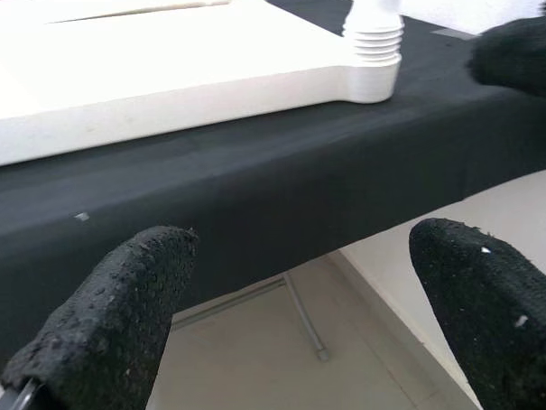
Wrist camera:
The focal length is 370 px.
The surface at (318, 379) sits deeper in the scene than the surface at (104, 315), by 77.9 cm.
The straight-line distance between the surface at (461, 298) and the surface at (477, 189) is 34.5 cm.
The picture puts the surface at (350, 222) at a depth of 30.9 cm.
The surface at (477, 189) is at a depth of 37.5 cm.
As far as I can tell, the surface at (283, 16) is 48.3 cm from the camera.
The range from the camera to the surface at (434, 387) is 81.7 cm.
